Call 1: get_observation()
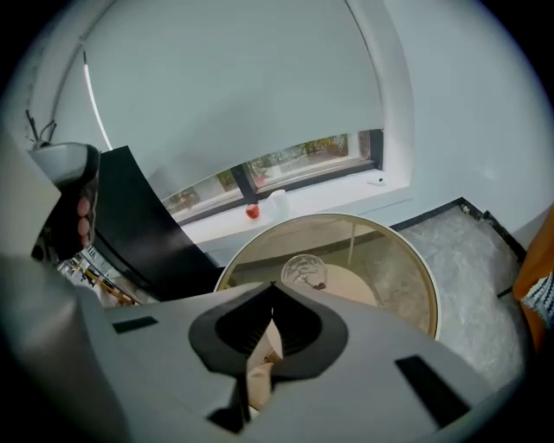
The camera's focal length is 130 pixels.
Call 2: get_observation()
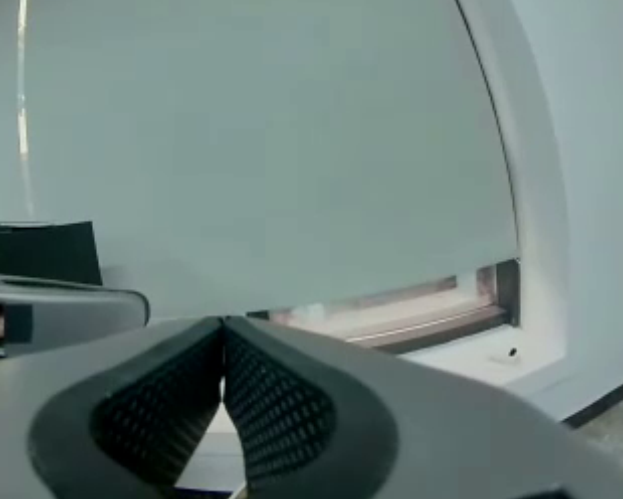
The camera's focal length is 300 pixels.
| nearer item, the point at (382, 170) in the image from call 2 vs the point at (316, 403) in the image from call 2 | the point at (316, 403) in the image from call 2 |
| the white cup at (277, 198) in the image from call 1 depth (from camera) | 64.8 centimeters |
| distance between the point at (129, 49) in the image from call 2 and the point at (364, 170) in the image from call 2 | 88.5 centimeters |
